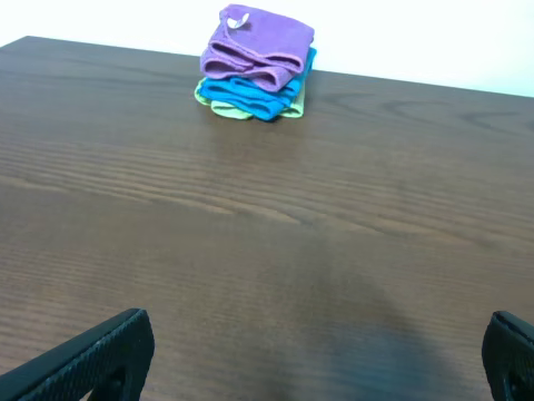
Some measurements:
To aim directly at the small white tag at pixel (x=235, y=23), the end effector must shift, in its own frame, up.
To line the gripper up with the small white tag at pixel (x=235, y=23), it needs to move 9.2 centimeters left.
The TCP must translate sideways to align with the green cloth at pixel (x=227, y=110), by 10.9 centimeters left.
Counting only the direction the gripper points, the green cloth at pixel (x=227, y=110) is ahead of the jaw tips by 38.1 centimeters.
